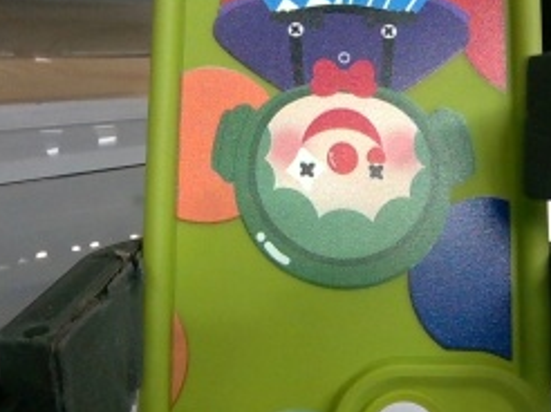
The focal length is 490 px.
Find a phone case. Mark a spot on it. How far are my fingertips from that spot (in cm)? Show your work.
Where the fingertips would meet: pixel (337, 285), depth ≈ 11.4 cm
Phone case: pixel (346, 395), depth ≈ 8.0 cm
Forward = object depth - fingertip depth = 8.0 - 11.4 = -3.4 cm
Right of the fingertips ≈ -0.1 cm
Down from the fingertips ≈ 1.6 cm
Straight-line distance = √(forward² + right² + down²) = √((-3.4)² + (-0.1)² + 1.6²) = 3.8 cm
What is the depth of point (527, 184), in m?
0.082
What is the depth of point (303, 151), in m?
0.085
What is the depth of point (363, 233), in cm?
8.4
